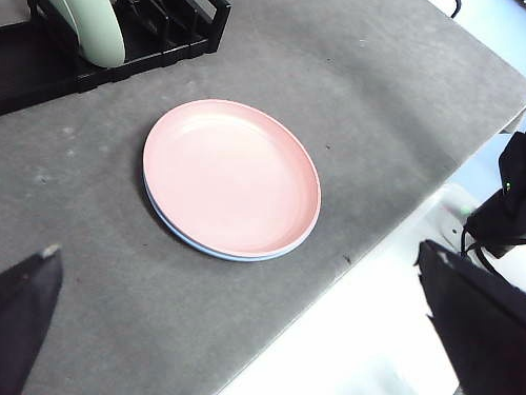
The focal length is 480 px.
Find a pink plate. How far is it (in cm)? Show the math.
Location: (228, 175)
Edge pixels: (146, 138), (316, 223)
Size in pixels = √((316 − 146)² + (223 − 138)²) = 190 px
Physical size ≈ 20.2 cm
Depth = focal length × physical size ÷ size in pixels = 480 × 20.2 ÷ 190 = 51.0 cm
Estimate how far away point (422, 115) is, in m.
0.74
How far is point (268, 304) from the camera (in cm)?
46.6
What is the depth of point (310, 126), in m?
0.65
